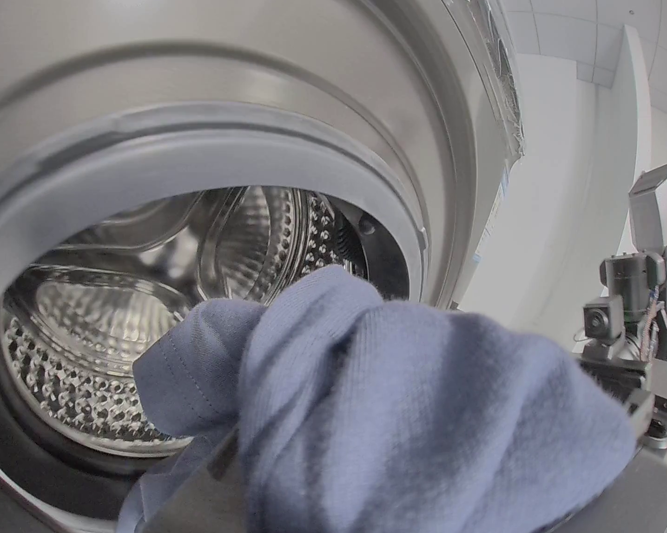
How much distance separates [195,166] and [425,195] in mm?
135

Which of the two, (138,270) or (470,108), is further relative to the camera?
(138,270)

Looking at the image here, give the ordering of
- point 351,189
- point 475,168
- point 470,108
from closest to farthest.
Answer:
1. point 351,189
2. point 470,108
3. point 475,168

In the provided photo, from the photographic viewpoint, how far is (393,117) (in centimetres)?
10.1

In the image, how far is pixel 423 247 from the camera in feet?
0.514

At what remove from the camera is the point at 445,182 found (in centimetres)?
15.5

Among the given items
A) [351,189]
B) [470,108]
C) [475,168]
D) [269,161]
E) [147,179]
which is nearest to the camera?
[147,179]

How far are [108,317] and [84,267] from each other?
85 millimetres

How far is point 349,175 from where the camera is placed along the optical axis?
0.088 m

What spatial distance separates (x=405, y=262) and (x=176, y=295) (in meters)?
0.347

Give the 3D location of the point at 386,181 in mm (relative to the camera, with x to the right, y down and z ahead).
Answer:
(24, -38, 107)

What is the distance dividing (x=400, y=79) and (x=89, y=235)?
37.4 cm

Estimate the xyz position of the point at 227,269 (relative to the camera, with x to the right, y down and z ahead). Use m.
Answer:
(-0.180, 0.006, 0.387)

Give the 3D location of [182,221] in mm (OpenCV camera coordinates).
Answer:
(-210, -65, 295)

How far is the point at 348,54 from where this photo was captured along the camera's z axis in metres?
0.072

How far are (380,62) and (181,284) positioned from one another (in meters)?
0.376

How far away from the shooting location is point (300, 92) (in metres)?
0.069

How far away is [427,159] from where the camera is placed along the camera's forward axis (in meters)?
0.131

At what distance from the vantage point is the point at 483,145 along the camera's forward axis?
16.1cm

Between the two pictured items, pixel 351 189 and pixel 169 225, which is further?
pixel 169 225

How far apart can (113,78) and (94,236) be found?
32.3 centimetres

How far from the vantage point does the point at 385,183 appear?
0.348ft

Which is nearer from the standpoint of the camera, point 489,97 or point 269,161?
point 269,161
